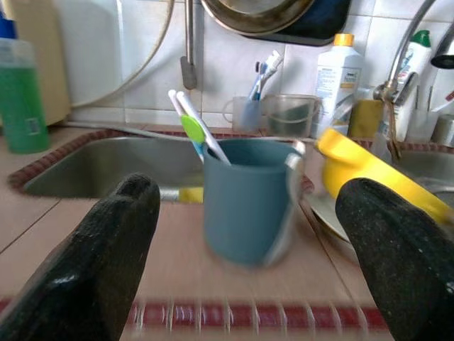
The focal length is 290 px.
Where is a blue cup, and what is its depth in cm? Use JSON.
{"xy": [249, 198], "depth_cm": 20.8}
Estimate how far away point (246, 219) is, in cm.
21.6
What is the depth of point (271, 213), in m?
0.215
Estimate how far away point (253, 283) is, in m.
0.224
